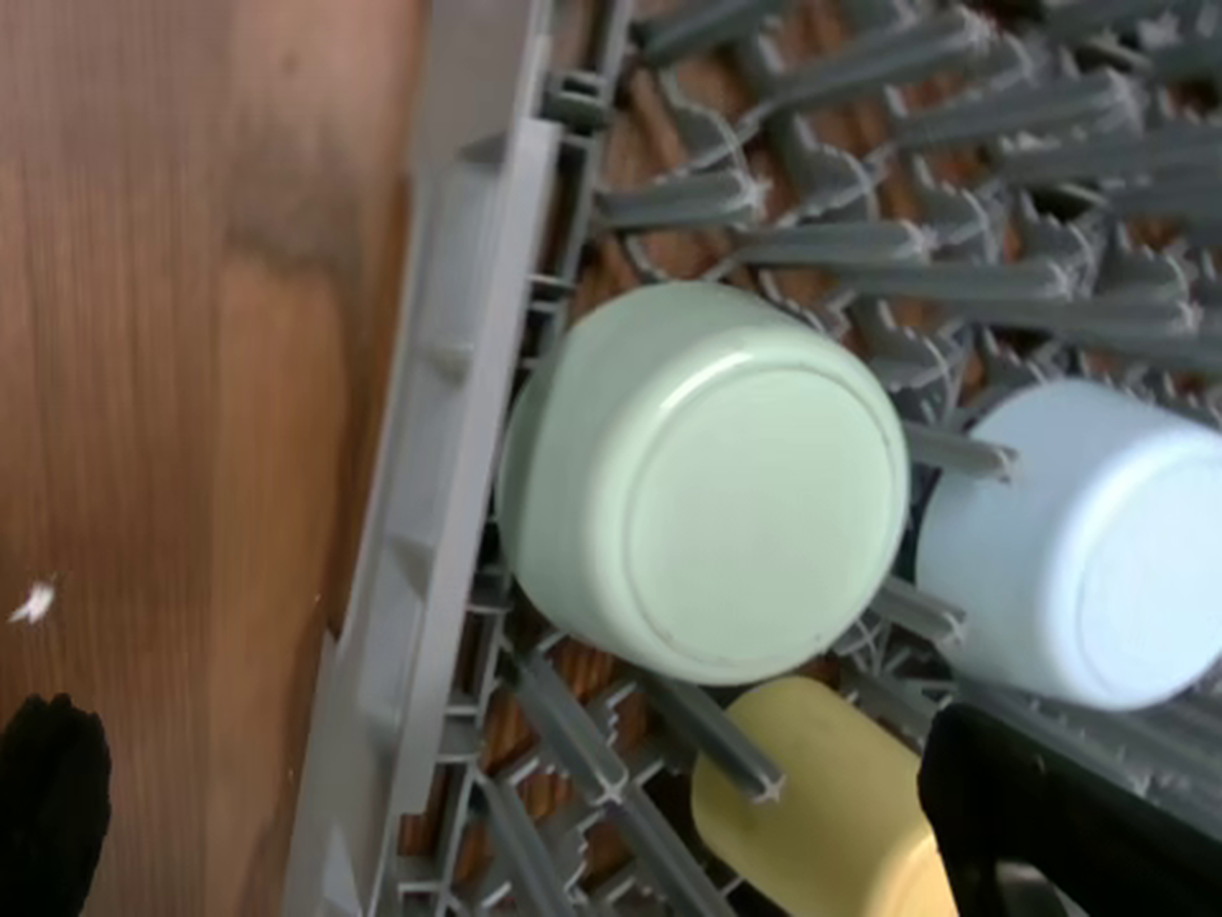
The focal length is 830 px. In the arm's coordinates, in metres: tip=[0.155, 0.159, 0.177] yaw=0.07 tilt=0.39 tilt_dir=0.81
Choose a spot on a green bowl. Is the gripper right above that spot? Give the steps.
Green bowl: at (721, 485)
Where the gripper would land: (357, 473)
Gap right in the image ≈ 0.083 m
Gap up in the image ≈ 0.006 m
Image right, in the arm's axes = (cos(yaw), sin(yaw)) = (cos(0.07), sin(0.07)) = (0.998, 0.070)
Image up, in the arm's axes = (-sin(yaw), cos(yaw)) = (-0.070, 0.998)
Move = gap right * image right + gap up * image up = 0.083 * (0.998, 0.070) + 0.006 * (-0.070, 0.998) = (0.082, 0.012) m
Target = tip + move = (0.155, 0.159) + (0.082, 0.012) = (0.237, 0.171) m
Distance to move = sqrt(0.082^2 + 0.012^2) = 0.083 m
Lined up (within 0.02 m)? 0.083 >= 0.02, so no
